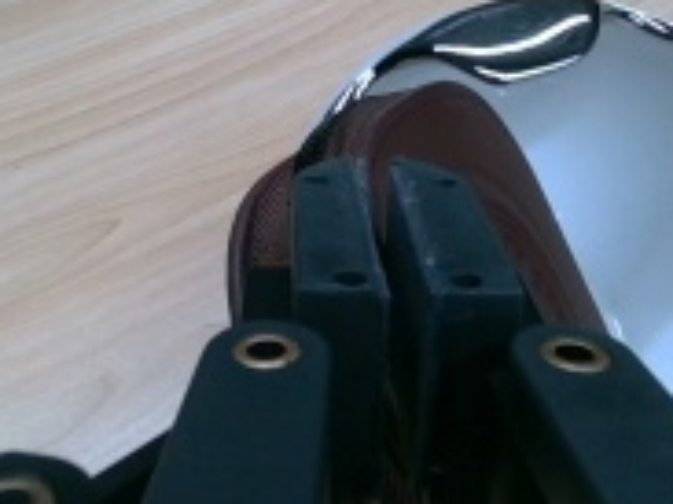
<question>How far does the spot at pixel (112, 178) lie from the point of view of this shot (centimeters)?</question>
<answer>Around 31.8 cm</answer>
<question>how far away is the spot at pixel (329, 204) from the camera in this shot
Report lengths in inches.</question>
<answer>Around 3.8 in</answer>
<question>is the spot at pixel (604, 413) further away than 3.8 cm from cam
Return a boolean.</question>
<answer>True</answer>
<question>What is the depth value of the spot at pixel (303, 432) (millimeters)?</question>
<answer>Around 63 mm</answer>
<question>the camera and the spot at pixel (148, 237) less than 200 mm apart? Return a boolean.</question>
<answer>False</answer>
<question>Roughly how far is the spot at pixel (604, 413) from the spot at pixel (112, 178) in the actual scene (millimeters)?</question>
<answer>Around 279 mm</answer>
